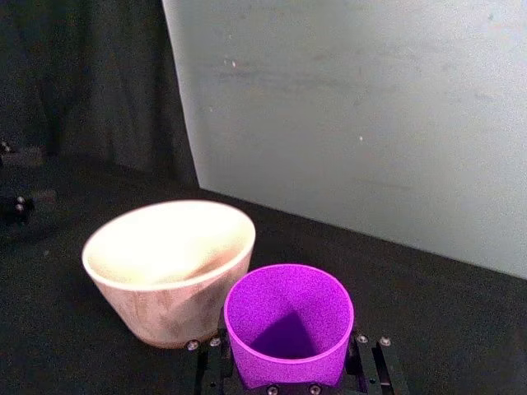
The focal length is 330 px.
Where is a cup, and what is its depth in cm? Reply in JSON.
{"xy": [288, 325], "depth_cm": 16.1}
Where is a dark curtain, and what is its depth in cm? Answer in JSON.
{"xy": [83, 82], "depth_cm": 77.6}
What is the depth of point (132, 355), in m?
0.256
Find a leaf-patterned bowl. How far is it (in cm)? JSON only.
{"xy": [157, 313], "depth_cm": 21.8}
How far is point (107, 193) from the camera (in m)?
0.542
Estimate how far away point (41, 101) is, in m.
0.727
